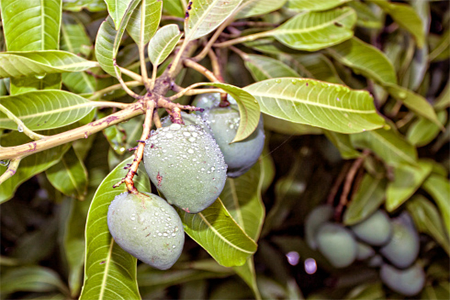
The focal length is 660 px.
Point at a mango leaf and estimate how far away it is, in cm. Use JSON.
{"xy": [317, 104], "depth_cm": 73.3}
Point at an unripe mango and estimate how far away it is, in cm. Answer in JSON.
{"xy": [185, 166], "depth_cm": 62.6}
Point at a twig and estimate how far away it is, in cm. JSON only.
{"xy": [349, 184], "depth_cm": 117.3}
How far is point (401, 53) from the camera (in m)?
1.20
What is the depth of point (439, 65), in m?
1.27
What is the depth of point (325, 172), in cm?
132.6
